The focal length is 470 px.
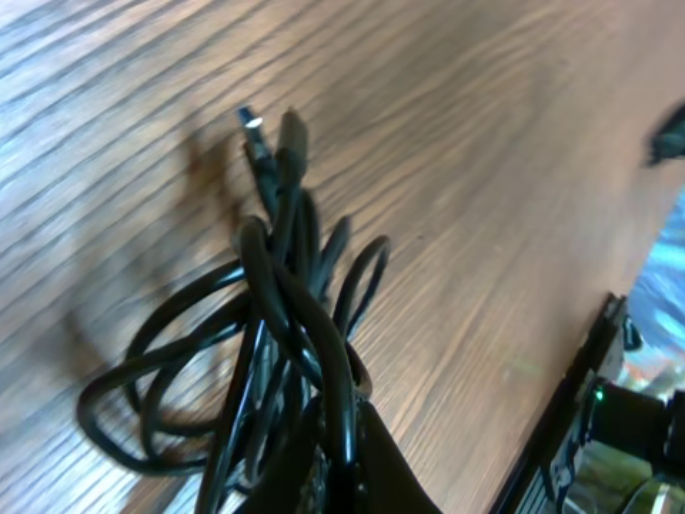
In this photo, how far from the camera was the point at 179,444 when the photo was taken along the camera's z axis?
0.182m

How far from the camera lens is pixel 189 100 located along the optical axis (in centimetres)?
16.4

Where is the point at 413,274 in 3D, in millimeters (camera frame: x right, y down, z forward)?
(42, 10, 273)

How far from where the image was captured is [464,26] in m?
0.269

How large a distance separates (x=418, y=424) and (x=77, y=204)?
242 millimetres

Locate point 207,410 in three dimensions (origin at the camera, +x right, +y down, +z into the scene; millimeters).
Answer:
(-55, 63, 189)

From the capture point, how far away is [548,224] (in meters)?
0.396

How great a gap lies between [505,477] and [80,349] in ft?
1.296

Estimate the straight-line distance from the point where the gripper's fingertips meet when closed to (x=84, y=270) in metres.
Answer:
0.103

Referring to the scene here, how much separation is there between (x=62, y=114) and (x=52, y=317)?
62 mm

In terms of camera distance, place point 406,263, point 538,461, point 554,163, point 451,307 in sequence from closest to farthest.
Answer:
point 406,263 < point 451,307 < point 554,163 < point 538,461

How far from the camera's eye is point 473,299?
1.069ft

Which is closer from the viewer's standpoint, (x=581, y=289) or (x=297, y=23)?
(x=297, y=23)

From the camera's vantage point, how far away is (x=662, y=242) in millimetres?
885

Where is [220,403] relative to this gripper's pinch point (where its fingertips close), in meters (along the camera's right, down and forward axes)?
(-0.051, 0.027, 0.098)

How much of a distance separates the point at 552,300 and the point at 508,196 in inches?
5.76

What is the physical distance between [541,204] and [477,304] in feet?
0.372

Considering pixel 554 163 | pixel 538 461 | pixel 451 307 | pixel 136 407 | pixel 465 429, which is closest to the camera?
pixel 136 407

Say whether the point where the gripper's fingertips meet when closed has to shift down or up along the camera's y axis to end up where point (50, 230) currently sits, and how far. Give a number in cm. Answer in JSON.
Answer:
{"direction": "up", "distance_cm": 4.2}

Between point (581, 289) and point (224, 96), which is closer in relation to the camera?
point (224, 96)

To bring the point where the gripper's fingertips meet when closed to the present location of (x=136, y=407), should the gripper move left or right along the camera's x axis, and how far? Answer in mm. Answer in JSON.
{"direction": "left", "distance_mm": 73}

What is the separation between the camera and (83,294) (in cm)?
15.0

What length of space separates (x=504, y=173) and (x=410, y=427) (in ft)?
0.611

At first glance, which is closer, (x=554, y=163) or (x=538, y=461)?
(x=554, y=163)

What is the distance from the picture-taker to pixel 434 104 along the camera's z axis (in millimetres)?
261

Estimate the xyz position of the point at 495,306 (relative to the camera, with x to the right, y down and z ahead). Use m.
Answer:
(0.117, 0.038, 0.352)

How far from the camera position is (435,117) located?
26.4cm
